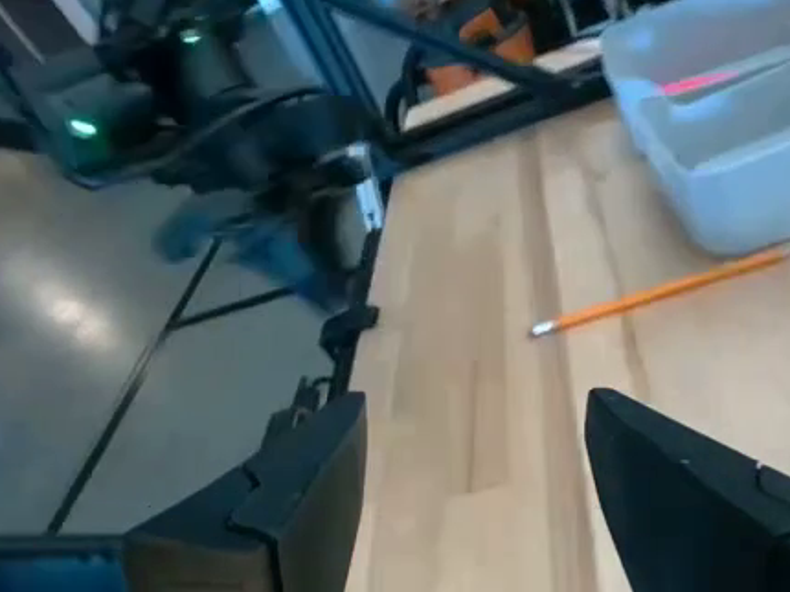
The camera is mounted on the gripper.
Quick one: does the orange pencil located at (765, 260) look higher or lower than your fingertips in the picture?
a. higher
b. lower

a. higher

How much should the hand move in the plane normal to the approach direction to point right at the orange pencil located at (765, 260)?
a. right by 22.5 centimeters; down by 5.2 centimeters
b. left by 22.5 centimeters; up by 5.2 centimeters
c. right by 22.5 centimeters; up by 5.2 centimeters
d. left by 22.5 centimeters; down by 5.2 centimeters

a. right by 22.5 centimeters; down by 5.2 centimeters

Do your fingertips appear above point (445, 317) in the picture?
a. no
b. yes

a. no

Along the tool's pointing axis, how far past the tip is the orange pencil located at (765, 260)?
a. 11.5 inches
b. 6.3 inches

a. 11.5 inches

